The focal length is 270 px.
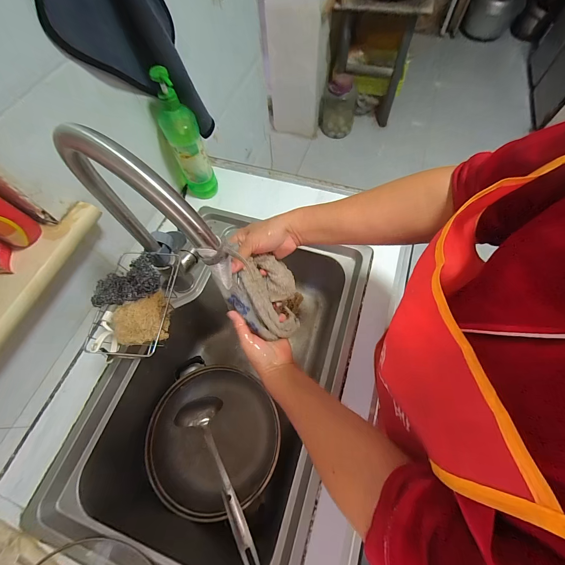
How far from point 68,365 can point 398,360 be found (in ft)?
2.017

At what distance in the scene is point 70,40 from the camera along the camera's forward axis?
1.246 ft

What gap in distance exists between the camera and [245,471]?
61.8 centimetres

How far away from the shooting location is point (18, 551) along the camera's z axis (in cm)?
41.8

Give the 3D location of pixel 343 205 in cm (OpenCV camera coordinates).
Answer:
(8.3, -10.5, 36.7)

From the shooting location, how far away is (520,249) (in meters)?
0.196

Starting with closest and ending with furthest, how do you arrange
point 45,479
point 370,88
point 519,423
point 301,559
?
point 519,423 < point 301,559 < point 45,479 < point 370,88

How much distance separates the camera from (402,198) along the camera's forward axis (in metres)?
0.334

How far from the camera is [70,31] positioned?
376 mm

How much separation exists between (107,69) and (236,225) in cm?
35.9

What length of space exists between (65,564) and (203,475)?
260 mm

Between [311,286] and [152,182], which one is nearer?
[152,182]

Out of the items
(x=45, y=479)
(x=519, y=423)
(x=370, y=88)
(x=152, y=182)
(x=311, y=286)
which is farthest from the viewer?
(x=370, y=88)

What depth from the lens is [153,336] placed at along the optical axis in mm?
421

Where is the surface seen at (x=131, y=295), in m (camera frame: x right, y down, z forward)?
(-0.239, 0.020, 0.428)

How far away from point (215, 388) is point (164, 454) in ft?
0.572

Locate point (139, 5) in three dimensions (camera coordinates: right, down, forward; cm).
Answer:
(-22.0, -42.6, 41.3)

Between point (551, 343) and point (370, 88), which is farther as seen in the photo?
point (370, 88)

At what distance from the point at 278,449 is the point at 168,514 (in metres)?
0.246

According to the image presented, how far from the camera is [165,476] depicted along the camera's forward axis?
592mm

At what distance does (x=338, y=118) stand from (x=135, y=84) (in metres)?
1.869

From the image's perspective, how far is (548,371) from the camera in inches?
5.99

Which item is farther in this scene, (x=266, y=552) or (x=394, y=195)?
(x=266, y=552)
